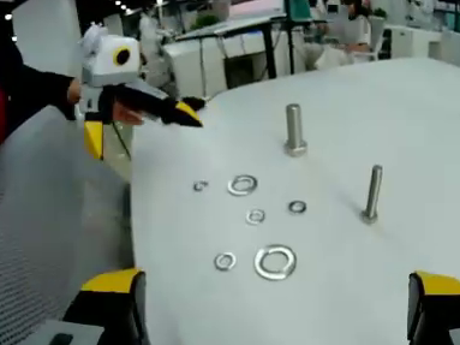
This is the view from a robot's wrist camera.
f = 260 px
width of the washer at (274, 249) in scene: 0.034 meters.
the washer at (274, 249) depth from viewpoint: 0.215 meters.
